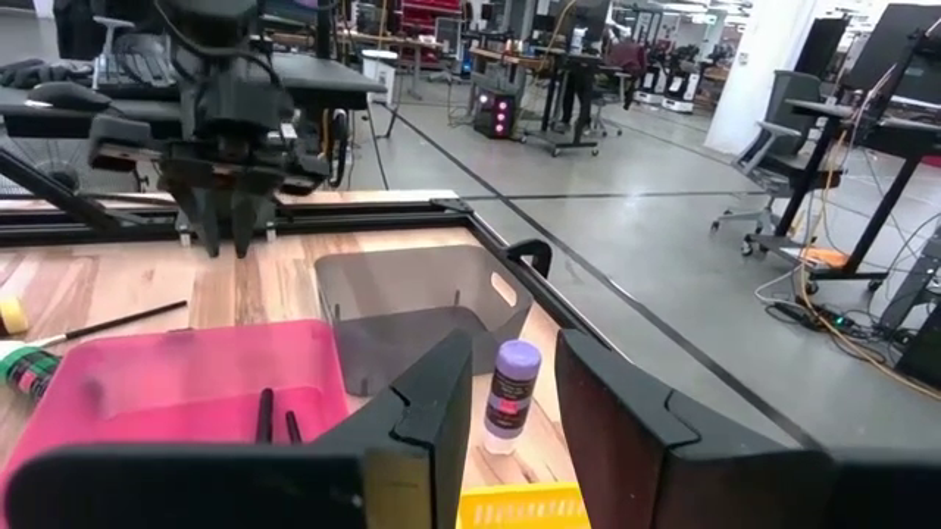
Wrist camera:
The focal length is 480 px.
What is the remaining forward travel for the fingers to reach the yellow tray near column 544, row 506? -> 13.9 centimetres
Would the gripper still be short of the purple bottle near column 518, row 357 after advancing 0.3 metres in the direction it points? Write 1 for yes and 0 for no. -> 0
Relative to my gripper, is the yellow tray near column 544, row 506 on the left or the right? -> Right
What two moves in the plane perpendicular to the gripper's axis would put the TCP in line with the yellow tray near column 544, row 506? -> 3.7 centimetres to the right, 19.9 centimetres down
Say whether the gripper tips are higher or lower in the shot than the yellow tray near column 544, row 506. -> Higher
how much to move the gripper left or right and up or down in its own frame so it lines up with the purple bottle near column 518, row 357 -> 2.5 centimetres to the right, 13.4 centimetres down
